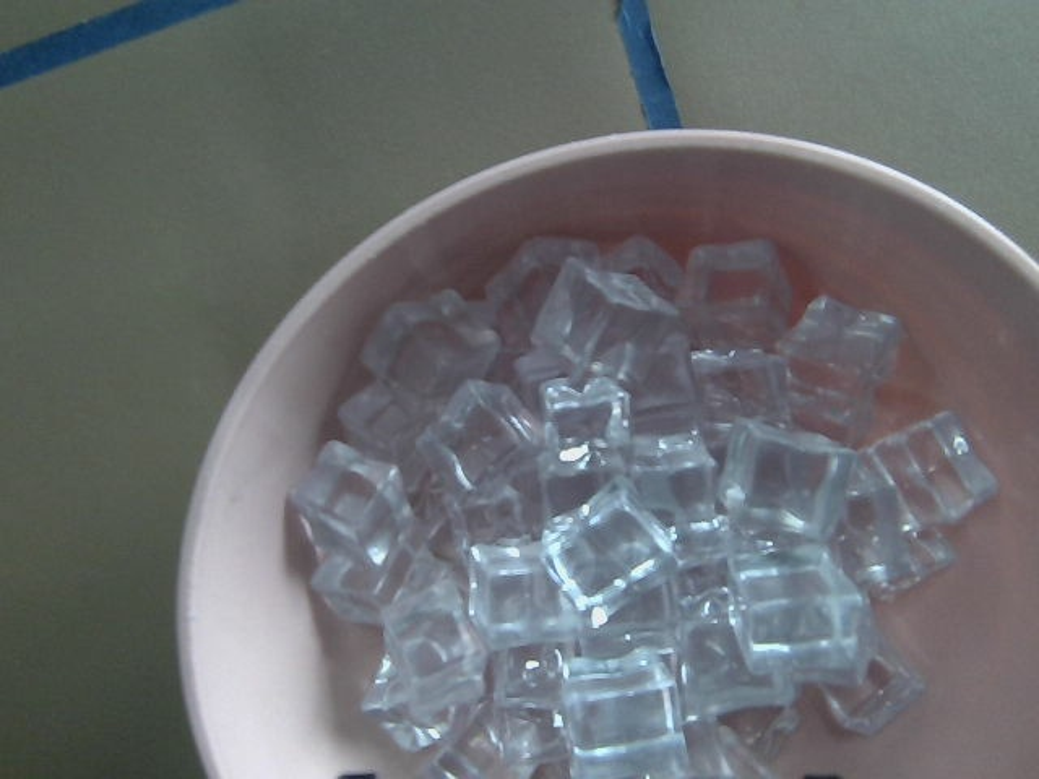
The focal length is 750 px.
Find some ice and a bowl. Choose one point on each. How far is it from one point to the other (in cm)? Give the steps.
Ice: at (734, 299), depth: about 18.8 cm
Bowl: at (276, 672), depth: about 17.9 cm
Gap in the image plane: about 14.4 cm
Depth gap = 18.8 - 17.9 = 0.9 cm
Distance = sqrt(gap in the image plane^2 + depth gap^2) = sqrt(14.4^2 + 0.9^2) = 14.4 cm
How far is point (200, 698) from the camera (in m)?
0.154
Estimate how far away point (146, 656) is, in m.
0.258
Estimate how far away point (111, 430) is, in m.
0.250
